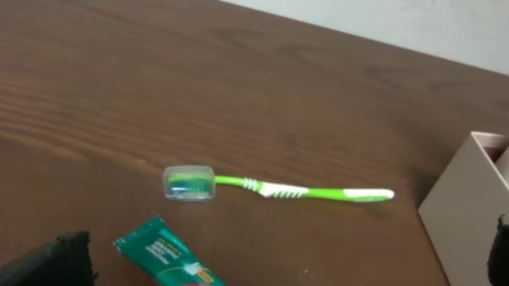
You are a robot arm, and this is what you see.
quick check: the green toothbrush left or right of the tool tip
left

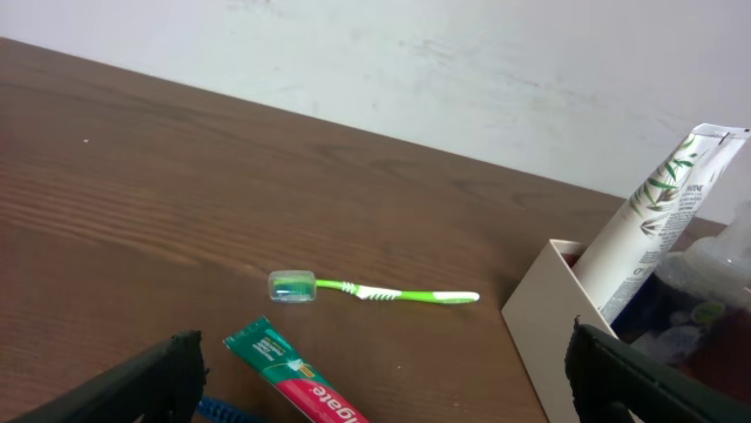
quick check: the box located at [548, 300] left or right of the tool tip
right

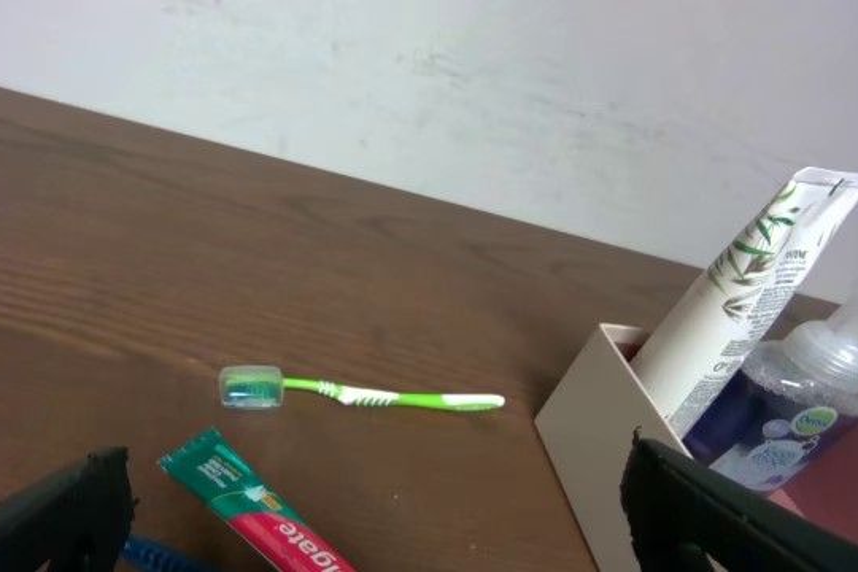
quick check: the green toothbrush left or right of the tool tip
left

